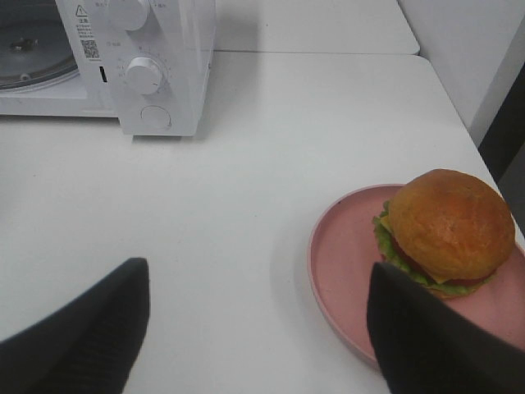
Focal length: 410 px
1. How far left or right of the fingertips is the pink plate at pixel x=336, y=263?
Right 0.075 m
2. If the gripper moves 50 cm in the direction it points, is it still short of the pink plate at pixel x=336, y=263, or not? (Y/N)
N
